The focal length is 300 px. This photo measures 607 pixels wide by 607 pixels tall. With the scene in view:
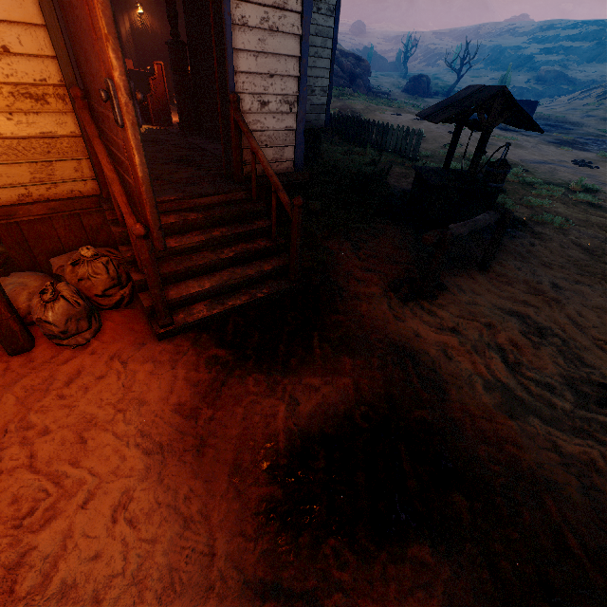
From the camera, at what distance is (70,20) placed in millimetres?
2432

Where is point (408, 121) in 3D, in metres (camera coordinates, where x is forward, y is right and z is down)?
(17.14, 5.92, -10.26)

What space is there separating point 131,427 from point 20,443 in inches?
29.1

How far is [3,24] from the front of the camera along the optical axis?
253 centimetres

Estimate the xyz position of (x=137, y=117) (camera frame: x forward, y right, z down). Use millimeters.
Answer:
(2074, -1131, -1274)

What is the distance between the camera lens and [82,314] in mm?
2850

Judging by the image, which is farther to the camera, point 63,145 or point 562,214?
point 562,214

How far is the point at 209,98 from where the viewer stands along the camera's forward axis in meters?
6.42

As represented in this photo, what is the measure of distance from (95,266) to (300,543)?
119 inches

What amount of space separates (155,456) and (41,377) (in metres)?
1.38

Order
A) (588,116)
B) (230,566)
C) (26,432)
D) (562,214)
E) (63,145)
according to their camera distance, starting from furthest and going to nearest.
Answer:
1. (588,116)
2. (562,214)
3. (63,145)
4. (26,432)
5. (230,566)

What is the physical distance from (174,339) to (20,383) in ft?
4.03

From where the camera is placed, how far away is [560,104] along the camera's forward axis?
1266 inches

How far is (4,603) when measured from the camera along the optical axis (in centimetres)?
155

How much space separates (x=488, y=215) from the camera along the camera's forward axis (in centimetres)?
414

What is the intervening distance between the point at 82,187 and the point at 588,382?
5722mm

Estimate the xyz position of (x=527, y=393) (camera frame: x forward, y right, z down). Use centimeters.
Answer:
(288, 213, 85)

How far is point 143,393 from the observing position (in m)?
2.60

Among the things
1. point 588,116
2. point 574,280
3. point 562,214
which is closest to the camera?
point 574,280

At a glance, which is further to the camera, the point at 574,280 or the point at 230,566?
the point at 574,280

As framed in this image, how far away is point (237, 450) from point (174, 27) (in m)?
7.92

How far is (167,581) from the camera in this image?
166 centimetres

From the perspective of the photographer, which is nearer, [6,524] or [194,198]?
[6,524]
